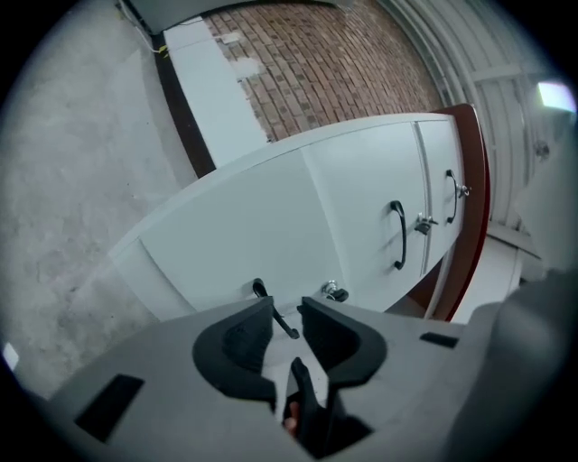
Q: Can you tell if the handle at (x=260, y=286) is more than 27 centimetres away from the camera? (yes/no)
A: No.
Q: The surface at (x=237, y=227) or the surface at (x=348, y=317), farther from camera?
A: The surface at (x=237, y=227).
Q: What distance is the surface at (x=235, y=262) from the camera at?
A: 12.9 centimetres.
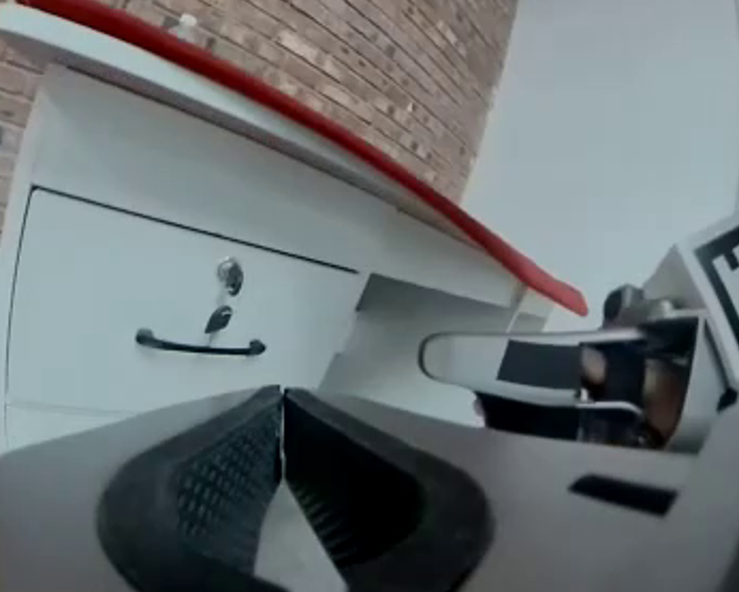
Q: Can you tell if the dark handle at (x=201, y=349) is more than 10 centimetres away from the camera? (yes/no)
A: Yes.
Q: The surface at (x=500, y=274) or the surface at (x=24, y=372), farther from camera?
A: The surface at (x=500, y=274).
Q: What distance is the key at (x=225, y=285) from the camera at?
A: 24.1 centimetres.
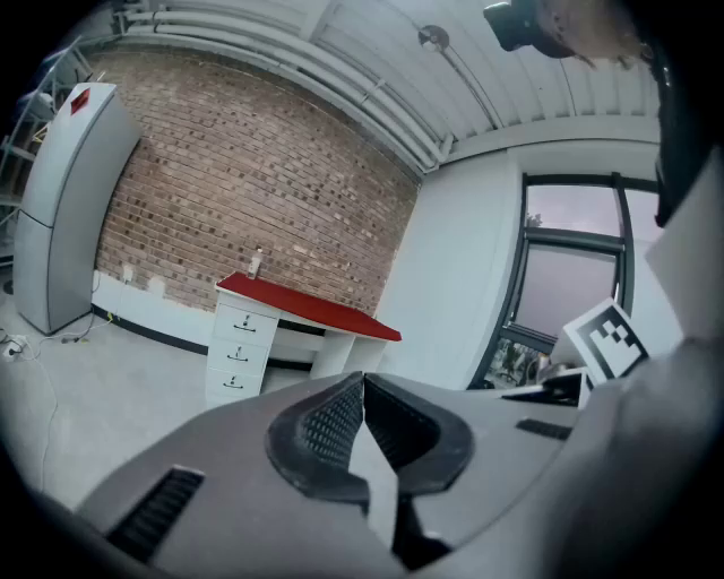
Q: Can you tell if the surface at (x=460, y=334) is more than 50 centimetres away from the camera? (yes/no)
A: Yes.
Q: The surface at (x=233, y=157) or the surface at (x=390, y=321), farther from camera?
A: The surface at (x=390, y=321).
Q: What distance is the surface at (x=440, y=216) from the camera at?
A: 159.1 centimetres.
